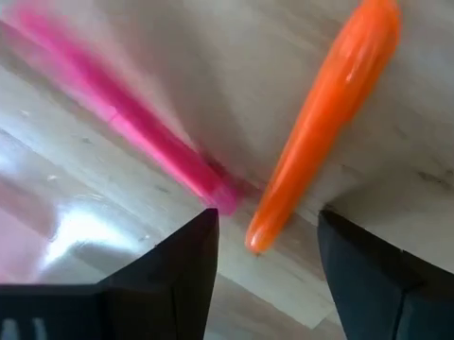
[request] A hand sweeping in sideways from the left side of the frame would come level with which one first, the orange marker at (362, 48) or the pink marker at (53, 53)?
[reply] The pink marker
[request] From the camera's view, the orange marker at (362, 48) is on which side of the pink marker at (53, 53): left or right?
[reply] Right
